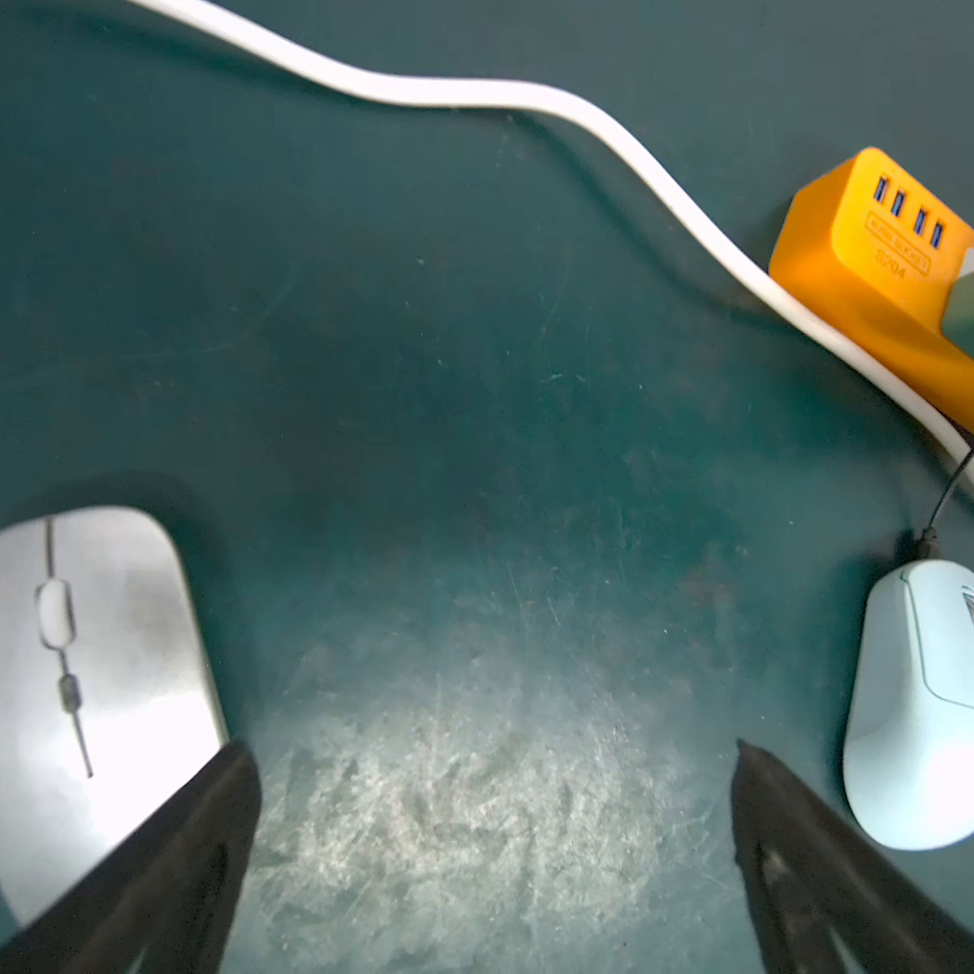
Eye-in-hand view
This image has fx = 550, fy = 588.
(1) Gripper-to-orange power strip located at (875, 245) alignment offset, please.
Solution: 14.4 centimeters to the right, 6.7 centimeters up
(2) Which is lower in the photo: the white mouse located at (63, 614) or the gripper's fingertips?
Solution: the gripper's fingertips
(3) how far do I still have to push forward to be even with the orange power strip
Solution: 15.6 centimeters
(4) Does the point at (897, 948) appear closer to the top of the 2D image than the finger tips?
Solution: no
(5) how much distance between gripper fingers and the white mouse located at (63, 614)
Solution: 11.7 centimeters
